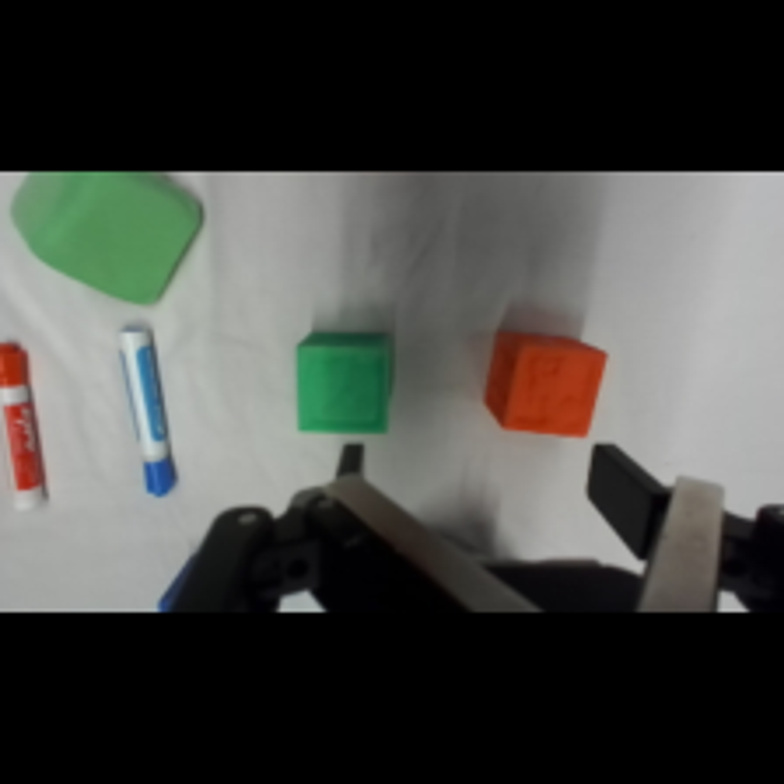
(1) When the green cube at pixel (344, 379) and the blue marker at pixel (138, 348) are slid together sideways, which edge of the blue marker at pixel (138, 348) makes contact, right or left?
Solution: right
(2) If you widened the canvas to add room next to the blue marker at pixel (138, 348) on the side away from the green cube at pixel (344, 379), which edge would you extend, right or left?
Solution: left
